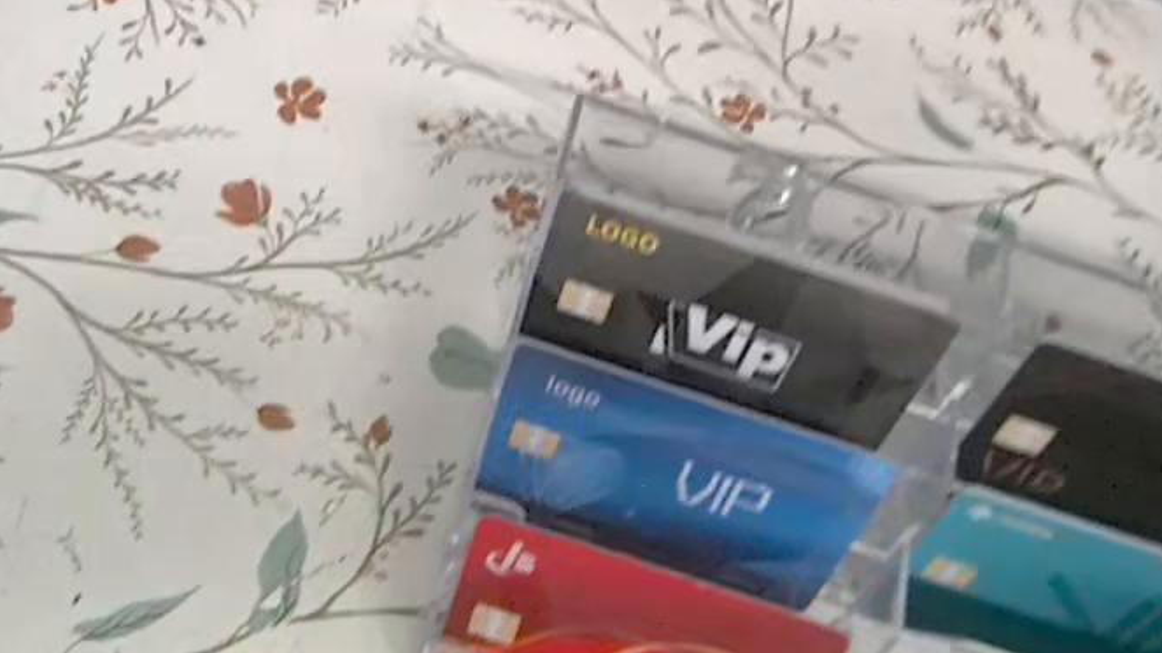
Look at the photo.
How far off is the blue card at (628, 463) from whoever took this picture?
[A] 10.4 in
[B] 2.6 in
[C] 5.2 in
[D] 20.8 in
A

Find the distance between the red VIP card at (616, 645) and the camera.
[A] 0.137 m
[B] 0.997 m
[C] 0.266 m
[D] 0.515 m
C

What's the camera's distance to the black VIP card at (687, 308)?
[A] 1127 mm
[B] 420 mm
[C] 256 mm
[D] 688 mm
C

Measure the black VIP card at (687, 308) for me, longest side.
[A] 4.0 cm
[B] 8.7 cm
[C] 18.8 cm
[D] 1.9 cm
B

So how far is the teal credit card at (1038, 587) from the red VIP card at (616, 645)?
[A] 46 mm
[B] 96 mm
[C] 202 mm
B

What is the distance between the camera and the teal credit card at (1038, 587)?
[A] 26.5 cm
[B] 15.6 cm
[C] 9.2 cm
A

